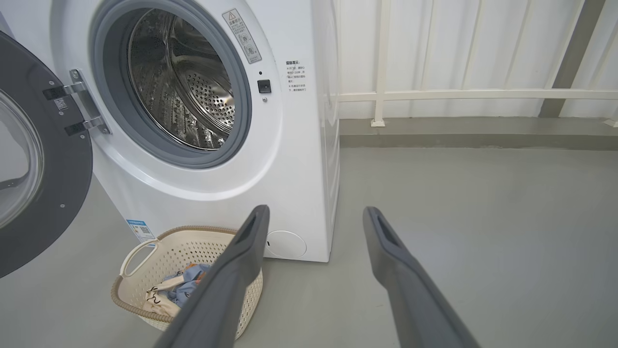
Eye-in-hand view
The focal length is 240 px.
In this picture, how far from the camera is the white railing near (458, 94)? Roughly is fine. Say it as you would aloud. Forty-two inches.
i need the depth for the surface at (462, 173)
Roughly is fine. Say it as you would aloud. Thirty-seven inches.
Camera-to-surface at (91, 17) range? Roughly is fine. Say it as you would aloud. Fifteen inches.
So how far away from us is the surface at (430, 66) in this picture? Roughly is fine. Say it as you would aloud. Forty-three inches.
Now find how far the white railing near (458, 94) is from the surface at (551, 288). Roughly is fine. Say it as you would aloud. Thirty-three inches.
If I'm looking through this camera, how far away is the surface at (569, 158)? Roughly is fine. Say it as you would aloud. Thirty-seven inches.
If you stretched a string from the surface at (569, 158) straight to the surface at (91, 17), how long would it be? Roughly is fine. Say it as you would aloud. Sixty-one inches.
